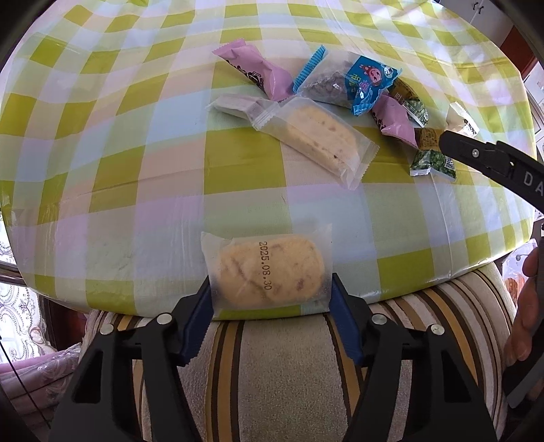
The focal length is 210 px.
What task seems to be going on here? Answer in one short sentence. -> A robot seems to be picking up or sorting wrapped snacks on a table.
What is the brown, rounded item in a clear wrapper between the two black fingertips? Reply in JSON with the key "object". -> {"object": "a wrapped biscuit or small cake"}
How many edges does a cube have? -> Twelve edges
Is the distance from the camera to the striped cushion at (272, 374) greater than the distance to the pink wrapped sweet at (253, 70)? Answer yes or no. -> no
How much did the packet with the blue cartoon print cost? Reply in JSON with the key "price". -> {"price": "can't tell from the photo"}
